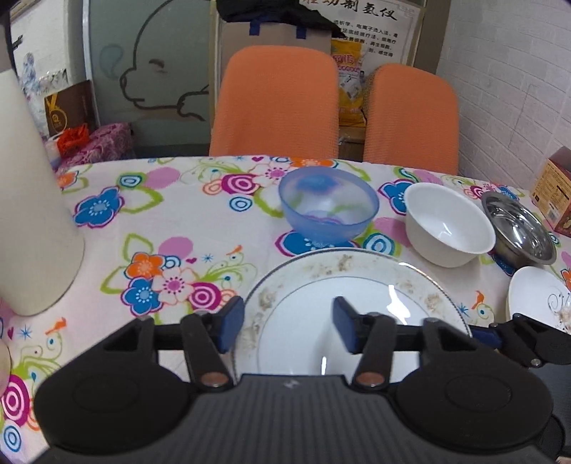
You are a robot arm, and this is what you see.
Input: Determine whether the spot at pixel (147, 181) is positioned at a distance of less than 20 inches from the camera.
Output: Yes
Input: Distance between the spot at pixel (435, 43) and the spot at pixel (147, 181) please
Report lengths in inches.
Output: 55 inches
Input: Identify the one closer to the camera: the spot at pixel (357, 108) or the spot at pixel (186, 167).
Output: The spot at pixel (186, 167)
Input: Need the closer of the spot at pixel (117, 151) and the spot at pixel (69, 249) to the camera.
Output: The spot at pixel (69, 249)
